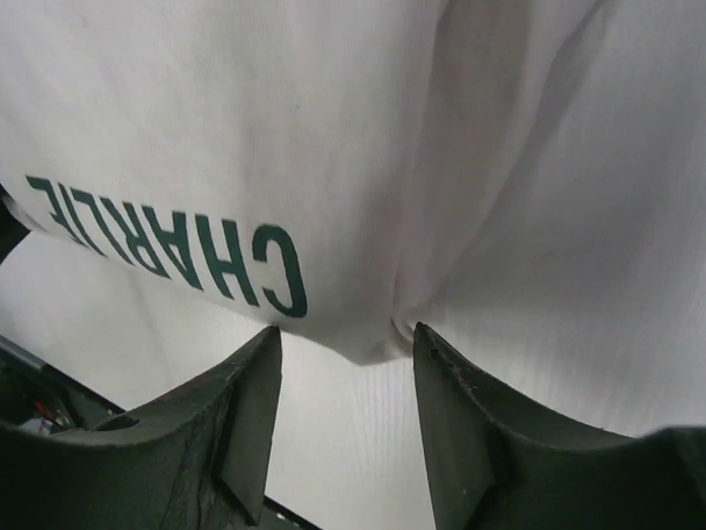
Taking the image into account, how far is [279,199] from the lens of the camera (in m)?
0.12

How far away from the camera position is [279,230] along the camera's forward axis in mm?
129

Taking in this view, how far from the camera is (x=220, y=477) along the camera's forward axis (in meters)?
0.08

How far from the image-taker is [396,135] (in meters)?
0.11

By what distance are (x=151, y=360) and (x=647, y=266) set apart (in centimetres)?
29.2

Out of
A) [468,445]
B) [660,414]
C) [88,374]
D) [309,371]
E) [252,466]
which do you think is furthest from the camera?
[88,374]

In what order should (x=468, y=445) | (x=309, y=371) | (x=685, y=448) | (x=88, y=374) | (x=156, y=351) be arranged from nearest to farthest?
(x=685, y=448) → (x=468, y=445) → (x=309, y=371) → (x=156, y=351) → (x=88, y=374)

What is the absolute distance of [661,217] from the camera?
0.337 ft

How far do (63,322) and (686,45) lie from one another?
420mm

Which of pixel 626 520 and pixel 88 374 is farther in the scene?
pixel 88 374

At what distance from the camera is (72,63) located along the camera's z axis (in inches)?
5.39

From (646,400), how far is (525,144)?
8.1 centimetres

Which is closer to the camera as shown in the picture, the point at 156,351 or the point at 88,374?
the point at 156,351

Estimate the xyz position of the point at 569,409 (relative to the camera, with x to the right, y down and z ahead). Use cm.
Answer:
(6.9, 4.6, 14.1)

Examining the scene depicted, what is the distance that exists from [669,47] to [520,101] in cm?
2.9

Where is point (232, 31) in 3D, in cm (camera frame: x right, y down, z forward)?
(-2.9, -5.6, 11.0)

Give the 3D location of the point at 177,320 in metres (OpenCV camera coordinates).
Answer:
(-0.099, 0.031, 0.255)

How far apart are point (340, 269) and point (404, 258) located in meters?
0.02

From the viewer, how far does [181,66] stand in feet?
0.39

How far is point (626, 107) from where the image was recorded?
0.10m

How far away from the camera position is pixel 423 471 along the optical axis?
199mm

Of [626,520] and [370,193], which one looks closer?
[626,520]

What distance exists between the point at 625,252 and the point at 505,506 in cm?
7.7
